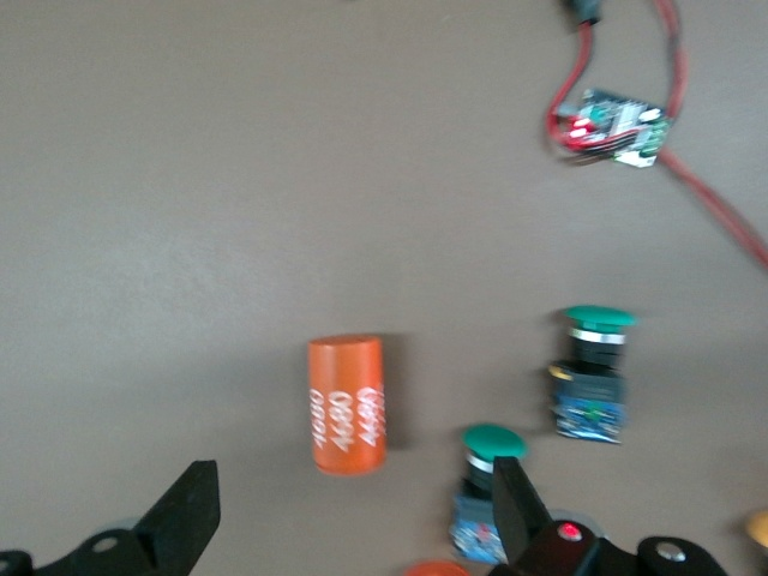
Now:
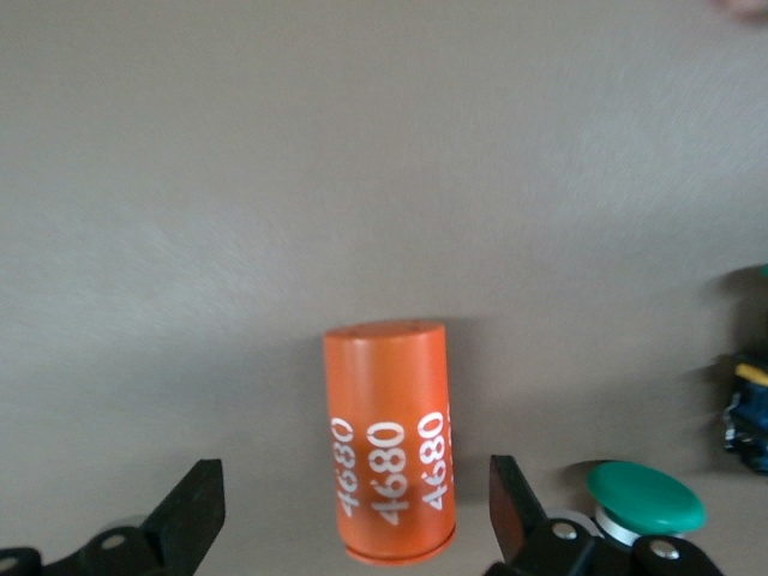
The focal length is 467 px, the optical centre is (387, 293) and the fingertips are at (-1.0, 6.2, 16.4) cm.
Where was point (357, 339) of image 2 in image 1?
[327, 345]
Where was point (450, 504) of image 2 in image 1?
[381, 445]
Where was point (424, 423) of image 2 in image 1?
[364, 394]
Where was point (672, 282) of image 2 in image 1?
[521, 315]
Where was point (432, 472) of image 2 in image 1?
[368, 423]
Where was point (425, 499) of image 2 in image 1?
[363, 438]
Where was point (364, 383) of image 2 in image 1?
[330, 371]
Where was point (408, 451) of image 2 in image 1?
[354, 410]
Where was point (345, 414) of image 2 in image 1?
[318, 388]
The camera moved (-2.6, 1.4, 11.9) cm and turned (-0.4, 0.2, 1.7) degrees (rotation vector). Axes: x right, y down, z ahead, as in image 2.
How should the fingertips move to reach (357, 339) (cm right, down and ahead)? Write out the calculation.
Same point in image 1: (327, 345)
Lens distortion: small
Without the rotation = (327, 345) rotated by (0.4, -0.2, -1.7) degrees = (327, 344)
Disparity in x = 327 - 357 = -30 px
Pixels from centre = 327 - 387 = -60 px
Depth = (focal length · move right - pixels from centre · move ahead) / disparity = (467 · (-2.6) - (-60) · 11.9) / (-30) = (-1214.2 - (-714)) / (-30) = -500.2 / (-30) = 16.7 cm
Right of the camera = (x - centre x) · depth / focal length = (357 - 387) · 16.7 / 467 = -1.1 cm
Down from the camera = (y - centre y) · depth / focal length = (339 - 293) · 16.7 / 467 = 1.6 cm
From the fingertips = (right, down, depth) - fingertips = (-1.1, 1.6, 16.7) - (-1.0, 6.2, 16.4) = (-0.1, -4.6, 0.3) cm
Between the fingers? no
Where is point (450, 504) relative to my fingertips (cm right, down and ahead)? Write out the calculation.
Same point in image 1: (381, 445)
Lens distortion: small
Without the rotation = (381, 445) rotated by (0.4, -0.2, -1.7) degrees = (384, 442)
Disparity in x = 384 - 450 = -66 px
Pixels from centre = 384 - 387 = -3 px
Depth = (focal length · move right - pixels from centre · move ahead) / disparity = (467 · (-2.6) - (-3) · 11.9) / (-66) = (-1214.2 - (-35.7)) / (-66) = -1178.5 / (-66) = 17.9 cm
Right of the camera = (x - centre x) · depth / focal length = (450 - 387) · 17.9 / 467 = 2.4 cm
Down from the camera = (y - centre y) · depth / focal length = (504 - 293) · 17.9 / 467 = 8.1 cm
From the fingertips = (right, down, depth) - fingertips = (2.4, 8.1, 17.9) - (-1.0, 6.2, 16.4) = (3.4, 1.9, 1.5) cm
Between the fingers? no
